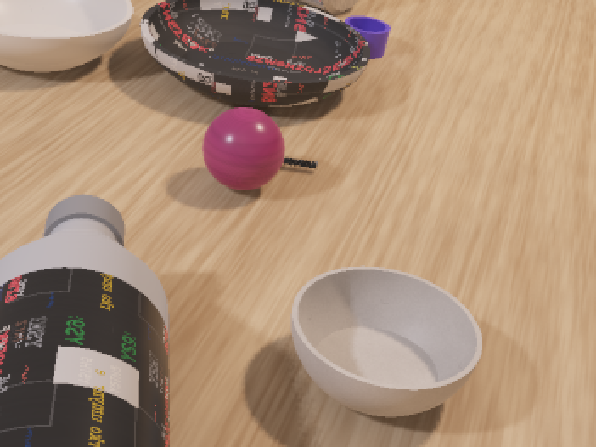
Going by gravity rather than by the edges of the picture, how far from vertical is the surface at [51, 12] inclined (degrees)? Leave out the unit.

49

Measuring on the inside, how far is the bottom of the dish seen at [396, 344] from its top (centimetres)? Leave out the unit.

2

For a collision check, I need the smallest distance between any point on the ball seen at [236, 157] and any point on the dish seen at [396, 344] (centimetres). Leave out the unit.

9

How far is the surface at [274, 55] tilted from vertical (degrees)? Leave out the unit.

88

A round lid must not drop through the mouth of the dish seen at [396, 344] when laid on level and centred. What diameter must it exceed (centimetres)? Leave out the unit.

7

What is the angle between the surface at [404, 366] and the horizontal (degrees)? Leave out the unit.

0

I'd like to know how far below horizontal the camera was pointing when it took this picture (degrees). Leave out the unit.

32

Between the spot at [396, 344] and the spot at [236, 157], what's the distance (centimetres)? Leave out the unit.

12

